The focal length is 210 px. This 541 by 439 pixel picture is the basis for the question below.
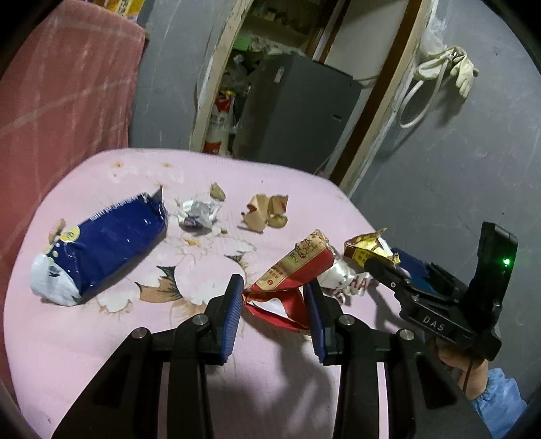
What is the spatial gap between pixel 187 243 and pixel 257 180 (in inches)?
6.54

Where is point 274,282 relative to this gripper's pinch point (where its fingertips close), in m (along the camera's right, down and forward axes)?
(0.002, -0.006, -0.024)

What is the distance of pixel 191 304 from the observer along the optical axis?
0.120 m

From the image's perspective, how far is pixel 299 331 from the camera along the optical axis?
0.349ft

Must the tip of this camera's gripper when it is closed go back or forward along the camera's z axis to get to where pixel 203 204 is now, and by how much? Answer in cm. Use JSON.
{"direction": "forward", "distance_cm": 5.3}

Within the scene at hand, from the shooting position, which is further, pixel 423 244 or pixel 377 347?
pixel 423 244

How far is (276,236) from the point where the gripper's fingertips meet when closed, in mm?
89

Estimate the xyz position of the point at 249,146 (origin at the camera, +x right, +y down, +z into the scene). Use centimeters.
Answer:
(-14.0, -50.8, 121.3)

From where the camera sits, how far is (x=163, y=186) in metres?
0.212

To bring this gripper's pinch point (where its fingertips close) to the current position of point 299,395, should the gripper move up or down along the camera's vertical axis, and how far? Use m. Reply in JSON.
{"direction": "down", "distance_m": 0.066}

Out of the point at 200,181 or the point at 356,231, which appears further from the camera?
the point at 356,231

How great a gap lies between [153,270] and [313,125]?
3.817 feet

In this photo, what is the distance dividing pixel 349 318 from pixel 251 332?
68mm

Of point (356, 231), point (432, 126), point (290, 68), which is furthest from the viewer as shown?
point (290, 68)

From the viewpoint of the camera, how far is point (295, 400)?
9.1cm

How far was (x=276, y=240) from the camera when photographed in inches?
8.28

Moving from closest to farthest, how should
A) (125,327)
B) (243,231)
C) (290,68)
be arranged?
1. (125,327)
2. (243,231)
3. (290,68)

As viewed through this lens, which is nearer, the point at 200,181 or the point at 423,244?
the point at 200,181

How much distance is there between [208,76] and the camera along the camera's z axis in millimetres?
475

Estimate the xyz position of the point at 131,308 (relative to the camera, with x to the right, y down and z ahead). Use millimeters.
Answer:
(-87, 50, 100)

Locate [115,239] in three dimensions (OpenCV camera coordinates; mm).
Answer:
(-105, 8, 110)

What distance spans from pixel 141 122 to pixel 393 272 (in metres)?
0.706

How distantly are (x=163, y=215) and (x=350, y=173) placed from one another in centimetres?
94.6

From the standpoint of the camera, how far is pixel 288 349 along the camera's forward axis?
11.7 cm

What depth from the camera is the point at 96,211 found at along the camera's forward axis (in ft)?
0.465

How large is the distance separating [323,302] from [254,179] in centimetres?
23.9

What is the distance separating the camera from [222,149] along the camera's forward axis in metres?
1.527
